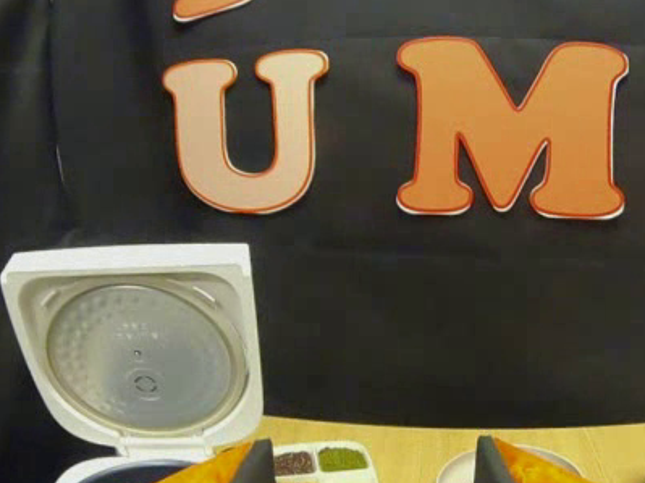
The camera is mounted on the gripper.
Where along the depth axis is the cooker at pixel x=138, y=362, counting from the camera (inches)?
19.1 inches
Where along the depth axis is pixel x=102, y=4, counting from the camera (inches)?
37.4 inches
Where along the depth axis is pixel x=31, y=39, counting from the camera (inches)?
36.5 inches
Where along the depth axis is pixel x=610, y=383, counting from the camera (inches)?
28.7 inches
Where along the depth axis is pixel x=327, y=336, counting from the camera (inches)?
35.9 inches
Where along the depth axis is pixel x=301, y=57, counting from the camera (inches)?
32.6 inches
